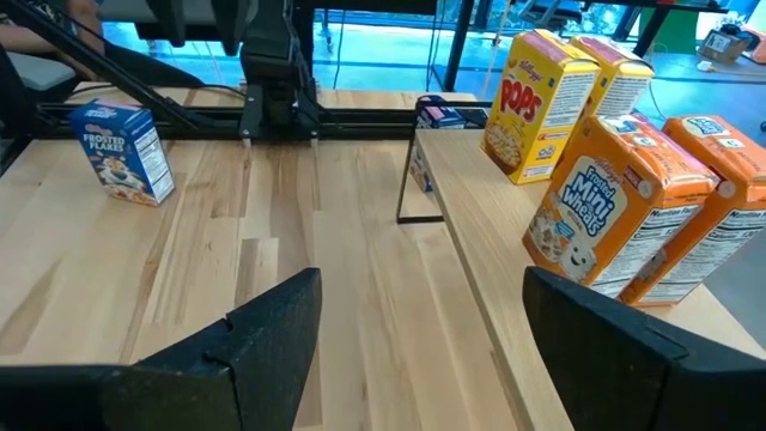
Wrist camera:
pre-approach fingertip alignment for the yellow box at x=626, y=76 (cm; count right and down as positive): [19, -5]
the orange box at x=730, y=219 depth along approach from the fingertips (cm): 11
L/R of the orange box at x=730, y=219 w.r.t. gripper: right
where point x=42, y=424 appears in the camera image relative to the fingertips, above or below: below
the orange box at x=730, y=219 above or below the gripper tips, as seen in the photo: above
